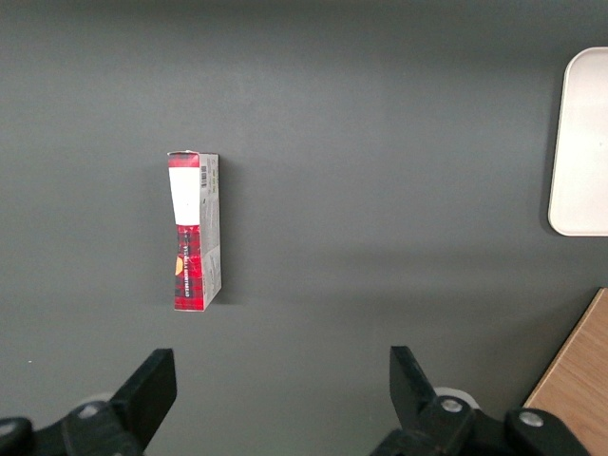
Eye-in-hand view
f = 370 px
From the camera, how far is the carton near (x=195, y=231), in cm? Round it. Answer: Maybe 45 cm.
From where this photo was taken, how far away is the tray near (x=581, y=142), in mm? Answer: The tray near (x=581, y=142) sits about 523 mm away.
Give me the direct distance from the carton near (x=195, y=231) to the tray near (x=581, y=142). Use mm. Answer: Roughly 549 mm.
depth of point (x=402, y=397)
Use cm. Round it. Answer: Close to 12 cm.
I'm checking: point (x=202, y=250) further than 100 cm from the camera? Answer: no
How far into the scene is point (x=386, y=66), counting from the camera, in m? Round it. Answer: Its depth is about 0.50 m.
